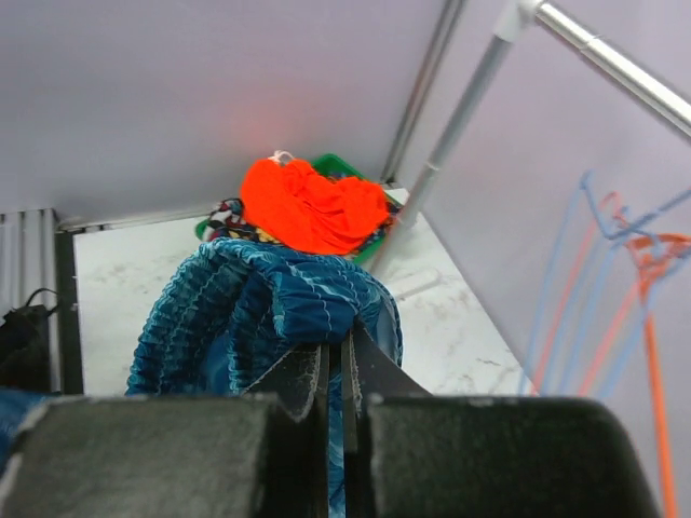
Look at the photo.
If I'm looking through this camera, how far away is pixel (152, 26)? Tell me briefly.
Somewhere near 23.7 inches.

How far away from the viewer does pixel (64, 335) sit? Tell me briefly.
Roughly 25.4 inches from the viewpoint.

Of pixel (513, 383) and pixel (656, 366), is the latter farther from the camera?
No.

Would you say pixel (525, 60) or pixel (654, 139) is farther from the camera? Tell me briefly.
The more distant is pixel (525, 60).

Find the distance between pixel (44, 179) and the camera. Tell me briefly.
28.6 inches.

